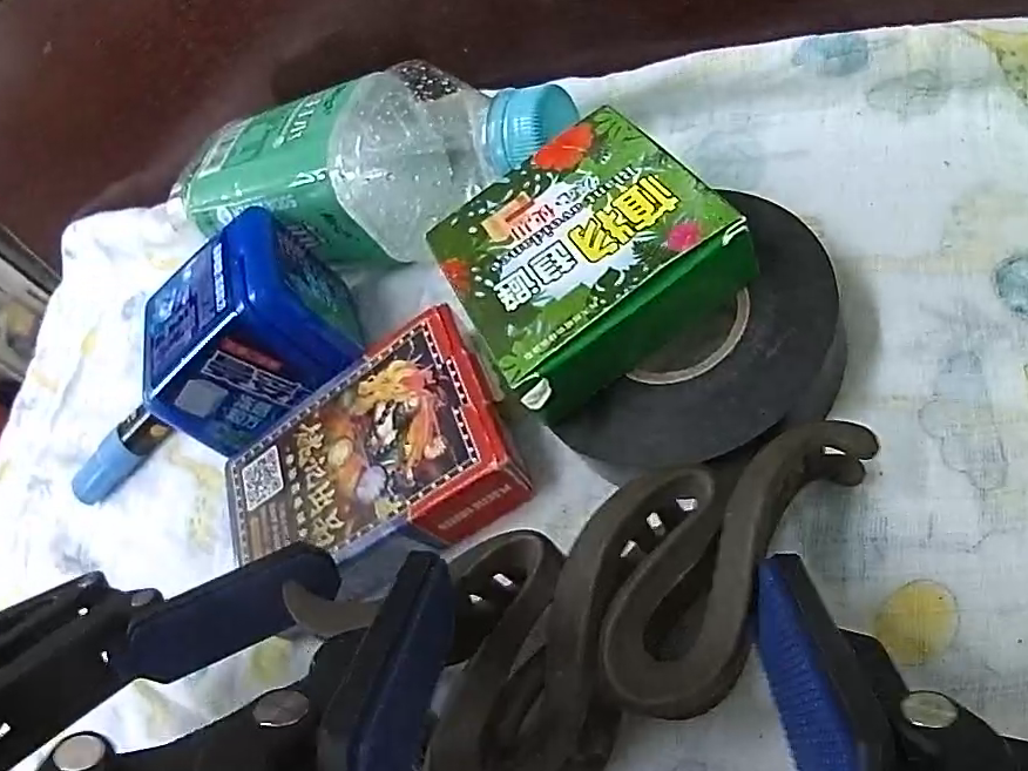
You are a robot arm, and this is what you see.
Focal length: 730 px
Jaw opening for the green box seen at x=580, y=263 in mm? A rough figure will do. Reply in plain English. The physical width of the green box seen at x=580, y=263 comes out to 57 millimetres.
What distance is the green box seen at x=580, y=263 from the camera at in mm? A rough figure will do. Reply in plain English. Along the camera's viewing axis, the green box seen at x=580, y=263 is 150 millimetres out.
